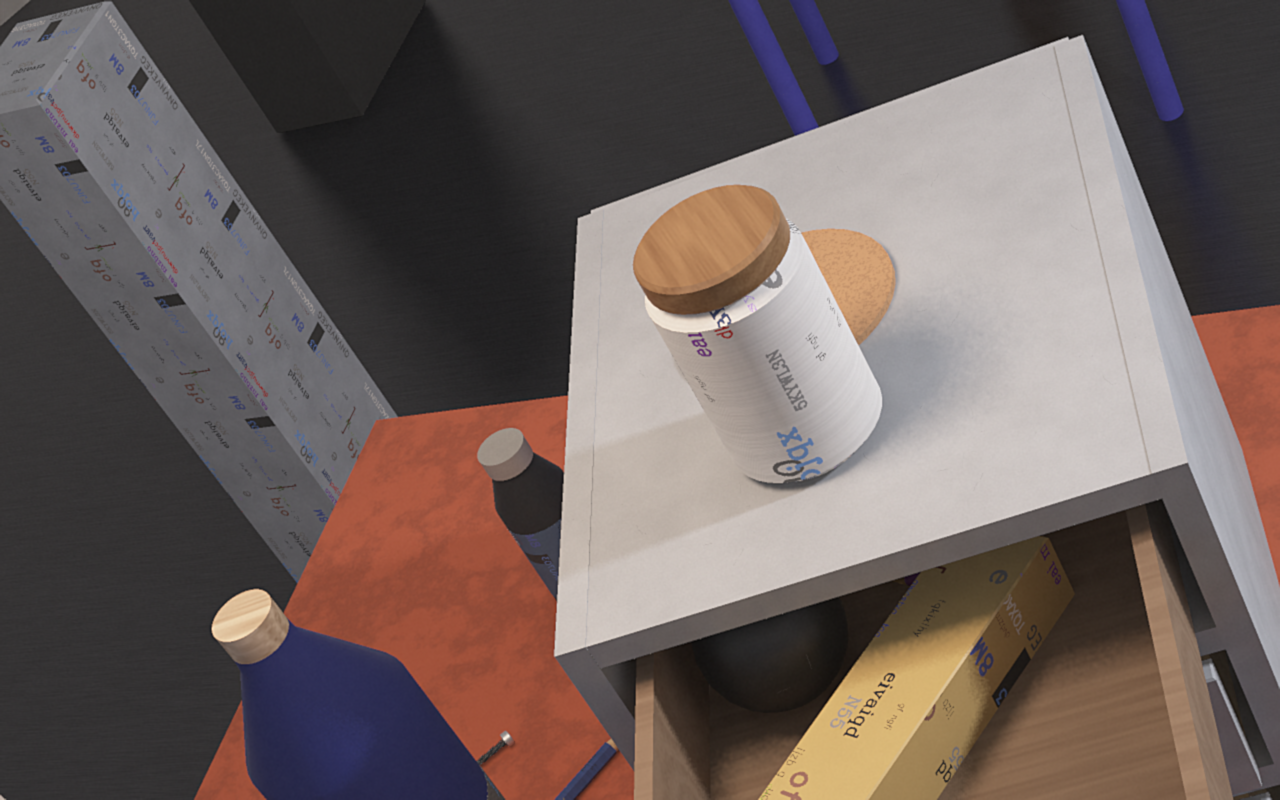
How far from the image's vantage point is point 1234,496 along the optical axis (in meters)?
1.093

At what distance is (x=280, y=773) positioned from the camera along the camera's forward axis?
1.057 metres

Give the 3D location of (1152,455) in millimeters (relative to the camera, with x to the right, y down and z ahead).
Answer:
(197, 21, 899)

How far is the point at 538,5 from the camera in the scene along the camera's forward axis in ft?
11.318

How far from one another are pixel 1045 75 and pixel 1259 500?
29.3 centimetres

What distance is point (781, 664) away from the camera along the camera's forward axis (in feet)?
3.176

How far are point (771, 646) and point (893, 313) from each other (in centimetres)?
16.4

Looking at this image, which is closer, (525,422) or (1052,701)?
(1052,701)

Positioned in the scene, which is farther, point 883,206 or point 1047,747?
point 883,206

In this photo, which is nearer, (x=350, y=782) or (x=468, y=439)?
(x=350, y=782)

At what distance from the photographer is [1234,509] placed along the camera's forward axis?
1.062 meters

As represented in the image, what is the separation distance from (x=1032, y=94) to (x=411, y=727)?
0.414 meters

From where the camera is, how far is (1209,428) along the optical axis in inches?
42.45

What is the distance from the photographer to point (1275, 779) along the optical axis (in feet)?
3.308

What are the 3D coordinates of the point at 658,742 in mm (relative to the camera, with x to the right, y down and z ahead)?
(8, 140, 953)

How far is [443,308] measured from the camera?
2972mm

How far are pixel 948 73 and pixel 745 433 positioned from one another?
198.3 centimetres

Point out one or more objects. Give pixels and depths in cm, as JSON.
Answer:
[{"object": "jar", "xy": [757, 334], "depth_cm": 91.8}]
